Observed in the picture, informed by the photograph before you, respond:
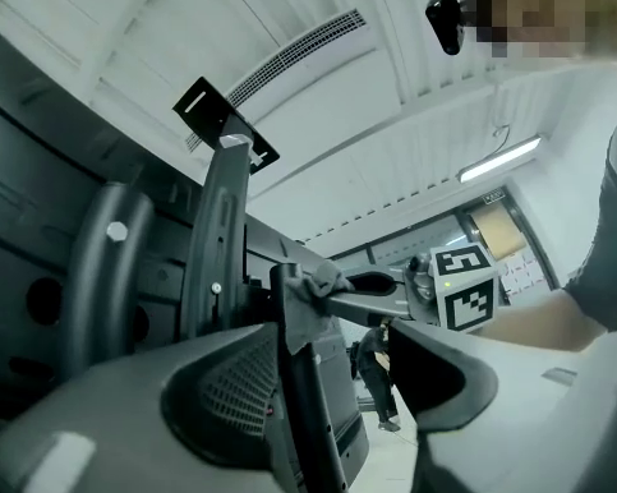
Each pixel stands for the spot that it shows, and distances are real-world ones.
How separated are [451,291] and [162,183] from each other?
0.428 meters

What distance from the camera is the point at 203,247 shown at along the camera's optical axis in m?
0.209

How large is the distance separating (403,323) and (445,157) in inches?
107.44

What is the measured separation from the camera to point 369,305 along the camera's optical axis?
0.624 feet

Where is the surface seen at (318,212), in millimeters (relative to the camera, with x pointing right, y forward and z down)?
(143, 2758, -490)

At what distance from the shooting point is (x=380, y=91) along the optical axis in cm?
95.3

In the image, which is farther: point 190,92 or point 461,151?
point 461,151

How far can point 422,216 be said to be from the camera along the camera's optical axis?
2747 mm

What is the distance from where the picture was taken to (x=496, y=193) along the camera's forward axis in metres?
2.088

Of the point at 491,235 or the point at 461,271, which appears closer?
the point at 461,271

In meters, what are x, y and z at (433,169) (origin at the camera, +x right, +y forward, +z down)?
(1.638, 2.108, -1.015)

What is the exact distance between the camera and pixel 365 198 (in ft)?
8.454

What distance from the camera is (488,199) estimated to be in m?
2.116

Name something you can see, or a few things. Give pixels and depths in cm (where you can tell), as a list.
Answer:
- cloth [308,289]: 21.3 cm
- pole [311,446]

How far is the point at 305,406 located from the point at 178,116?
1.824 meters

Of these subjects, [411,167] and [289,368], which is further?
[411,167]

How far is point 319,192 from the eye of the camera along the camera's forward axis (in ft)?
7.624

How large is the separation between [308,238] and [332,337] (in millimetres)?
3091
